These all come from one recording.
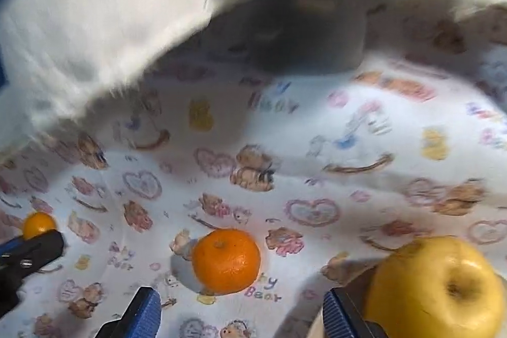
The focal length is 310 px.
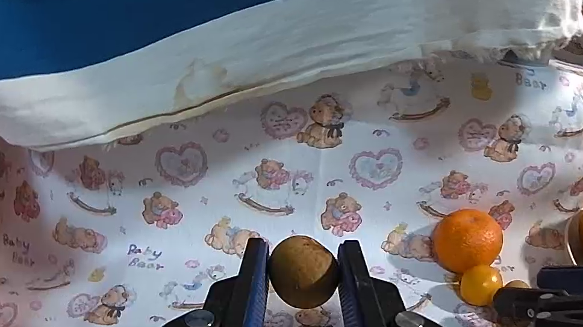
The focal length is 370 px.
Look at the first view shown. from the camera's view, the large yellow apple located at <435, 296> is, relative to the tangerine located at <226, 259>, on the right.
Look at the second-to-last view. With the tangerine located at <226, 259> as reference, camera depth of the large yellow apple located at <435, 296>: closer.
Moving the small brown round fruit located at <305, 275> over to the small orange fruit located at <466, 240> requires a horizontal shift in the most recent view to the right.
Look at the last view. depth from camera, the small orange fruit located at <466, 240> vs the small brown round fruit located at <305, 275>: farther
